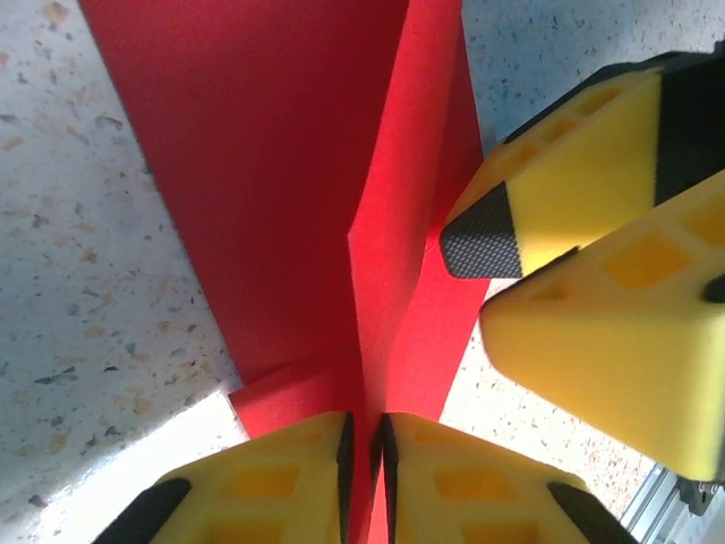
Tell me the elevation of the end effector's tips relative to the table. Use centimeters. 3.1 cm
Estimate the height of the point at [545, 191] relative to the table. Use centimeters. 3.3 cm
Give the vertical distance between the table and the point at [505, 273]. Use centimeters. 2.5 cm
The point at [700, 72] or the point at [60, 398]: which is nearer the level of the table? The point at [60, 398]
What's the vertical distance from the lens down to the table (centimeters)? 10.1 cm
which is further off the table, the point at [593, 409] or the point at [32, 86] The point at [593, 409]
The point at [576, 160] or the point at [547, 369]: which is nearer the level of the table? The point at [576, 160]
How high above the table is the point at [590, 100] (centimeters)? 3.3 cm
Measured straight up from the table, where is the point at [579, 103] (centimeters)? 3.0 cm
